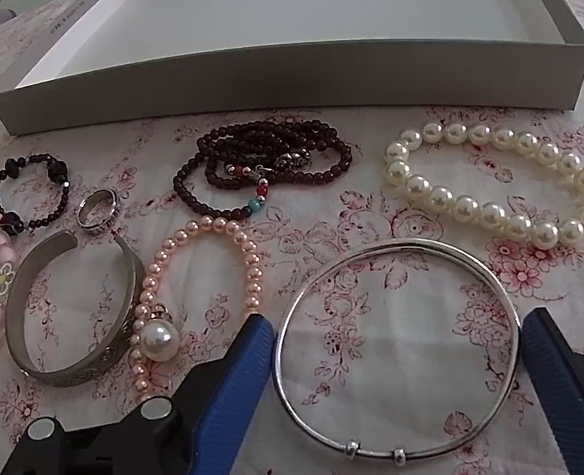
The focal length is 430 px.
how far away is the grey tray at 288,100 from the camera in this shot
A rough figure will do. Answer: About 181 millimeters
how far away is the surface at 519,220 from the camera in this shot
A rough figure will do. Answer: About 124 millimeters
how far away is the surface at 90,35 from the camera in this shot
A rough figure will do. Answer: About 292 millimeters
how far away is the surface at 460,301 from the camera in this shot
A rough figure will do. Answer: About 121 millimeters
